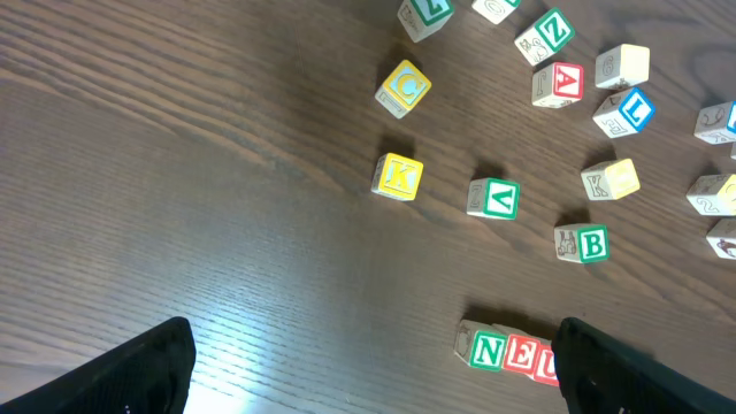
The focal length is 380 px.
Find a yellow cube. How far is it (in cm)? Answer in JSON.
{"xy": [397, 176], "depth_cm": 28.8}
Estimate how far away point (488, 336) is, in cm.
29.9
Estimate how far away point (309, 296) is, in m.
0.304
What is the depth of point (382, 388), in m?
0.315
